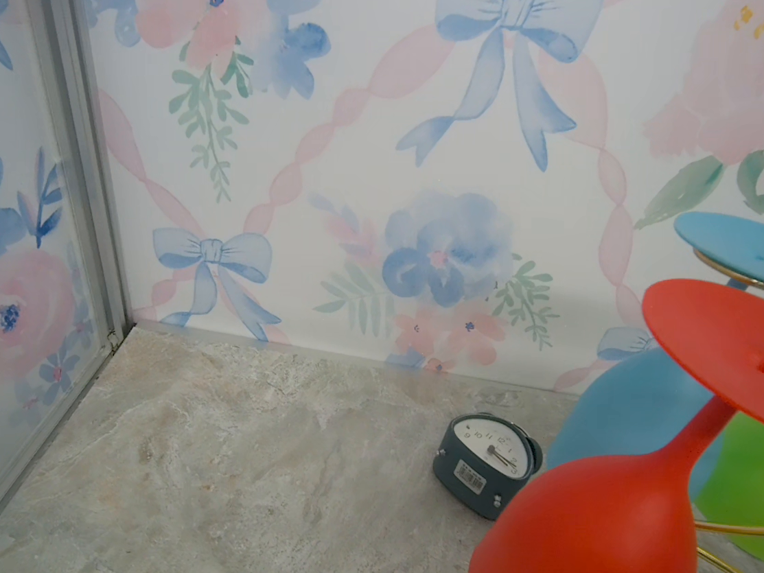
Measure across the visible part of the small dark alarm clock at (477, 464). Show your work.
Actual size ~ 9.2 cm
Edge pixels: (453, 493), (513, 424)
Size in the image = sqrt((513 - 453)**2 + (493 - 424)**2) = 91 px
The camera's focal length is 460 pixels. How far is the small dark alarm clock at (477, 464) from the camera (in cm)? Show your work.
Distance from the camera = focal length * actual size / size in the image = 460 * 9.2 / 91 = 46.5 cm
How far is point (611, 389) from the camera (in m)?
0.282
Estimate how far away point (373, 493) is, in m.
0.452
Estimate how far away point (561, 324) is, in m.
0.585
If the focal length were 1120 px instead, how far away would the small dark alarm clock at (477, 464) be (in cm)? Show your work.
Distance from the camera = focal length * actual size / size in the image = 1120 * 9.2 / 91 = 113.2 cm
